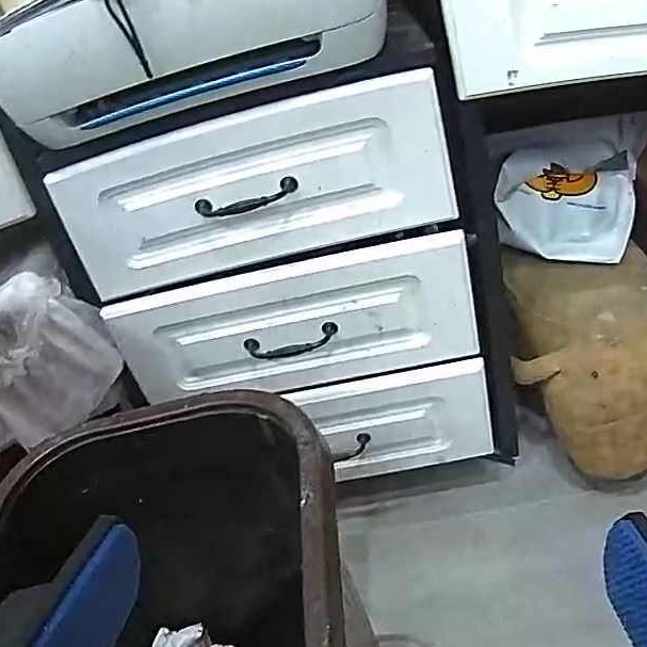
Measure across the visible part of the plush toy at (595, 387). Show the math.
Actual size ≈ 29.4 cm
Edge pixels: (593, 264), (598, 477)
Apparent size = sqrt((598 - 593)^2 + (477 - 264)^2) = 213 px
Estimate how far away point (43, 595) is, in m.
0.09
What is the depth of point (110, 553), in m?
0.10
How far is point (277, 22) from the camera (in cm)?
53.2
